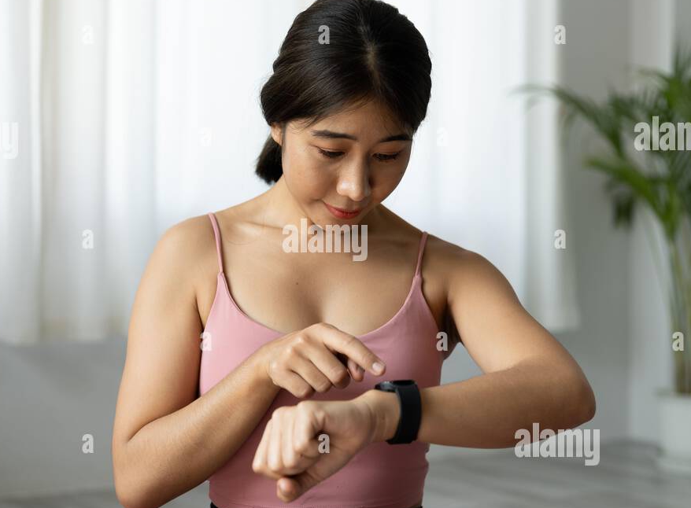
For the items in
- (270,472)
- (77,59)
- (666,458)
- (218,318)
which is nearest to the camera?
(270,472)

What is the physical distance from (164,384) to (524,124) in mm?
3714

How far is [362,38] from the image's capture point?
120 centimetres

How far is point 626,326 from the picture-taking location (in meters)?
5.24

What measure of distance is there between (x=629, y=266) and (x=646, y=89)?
39.0 inches

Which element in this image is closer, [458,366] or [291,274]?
[291,274]

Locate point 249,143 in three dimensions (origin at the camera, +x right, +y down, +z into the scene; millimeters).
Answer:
(-348, -401, 4031)

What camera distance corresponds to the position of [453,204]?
4561 mm

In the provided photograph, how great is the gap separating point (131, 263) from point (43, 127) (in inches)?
21.4

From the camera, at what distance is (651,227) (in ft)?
16.7

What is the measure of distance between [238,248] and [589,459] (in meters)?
3.68

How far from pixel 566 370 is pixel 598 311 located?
13.2 feet

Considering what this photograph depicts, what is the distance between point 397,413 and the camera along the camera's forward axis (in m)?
1.05

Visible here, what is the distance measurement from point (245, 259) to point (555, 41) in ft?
12.5

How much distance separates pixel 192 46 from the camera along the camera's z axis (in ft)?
12.8

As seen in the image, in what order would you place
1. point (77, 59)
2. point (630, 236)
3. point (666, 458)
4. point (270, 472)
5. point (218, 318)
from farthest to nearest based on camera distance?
point (630, 236), point (666, 458), point (77, 59), point (218, 318), point (270, 472)

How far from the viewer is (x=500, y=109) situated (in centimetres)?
467

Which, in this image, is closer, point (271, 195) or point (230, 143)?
point (271, 195)

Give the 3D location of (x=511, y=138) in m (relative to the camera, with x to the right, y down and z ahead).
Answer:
(0.70, -0.48, 4.68)

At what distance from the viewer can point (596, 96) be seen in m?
5.10

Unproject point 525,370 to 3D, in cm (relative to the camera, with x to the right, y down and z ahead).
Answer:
(19, 13, 120)

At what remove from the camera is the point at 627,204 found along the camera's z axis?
16.6 feet

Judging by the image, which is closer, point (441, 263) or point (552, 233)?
point (441, 263)
